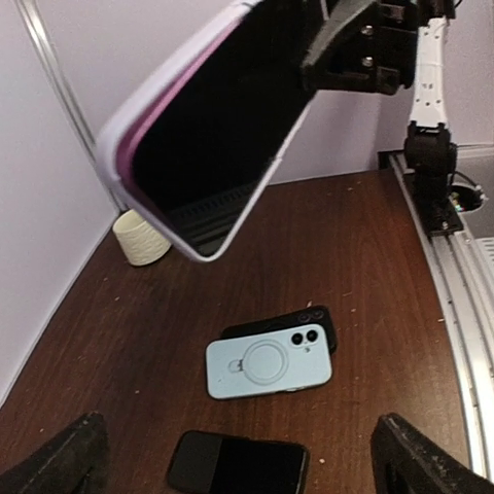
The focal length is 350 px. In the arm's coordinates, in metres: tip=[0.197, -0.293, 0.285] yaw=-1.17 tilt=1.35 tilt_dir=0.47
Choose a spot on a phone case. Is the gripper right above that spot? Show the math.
Phone case: at (286, 359)
Going straight down, the gripper lands: below the picture
Error right in the picture ≈ -0.023 m
Error up in the picture ≈ 0.200 m
Picture right, in the arm's axes = (cos(yaw), sin(yaw)) = (cos(-1.17), sin(-1.17)) = (0.390, -0.921)
Picture up, in the arm's axes = (-sin(yaw), cos(yaw)) = (0.921, 0.390)
Move = error right × picture right + error up × picture up = -0.023 × (0.390, -0.921) + 0.200 × (0.921, 0.390) = (0.175, 0.099) m
New position = tip + move = (0.197, -0.293) + (0.175, 0.099) = (0.372, -0.194) m
Distance to move = √(0.175² + 0.099²) = 0.201 m
Lined up (within 0.02 m)? 0.201 ≥ 0.02, so no
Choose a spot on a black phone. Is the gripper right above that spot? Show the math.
Black phone: at (211, 463)
Going straight down, the gripper lands: below the picture
Error right in the picture ≈ -0.118 m
Error up in the picture ≈ 0.086 m
Picture right, in the arm's axes = (cos(yaw), sin(yaw)) = (cos(-1.17), sin(-1.17)) = (0.390, -0.921)
Picture up, in the arm's axes = (-sin(yaw), cos(yaw)) = (0.921, 0.390)
Move = error right × picture right + error up × picture up = -0.118 × (0.390, -0.921) + 0.086 × (0.921, 0.390) = (0.033, 0.142) m
New position = tip + move = (0.197, -0.293) + (0.033, 0.142) = (0.230, -0.151) m
Distance to move = √(0.033² + 0.142²) = 0.146 m
Lined up (within 0.02 m)? 0.146 ≥ 0.02, so no
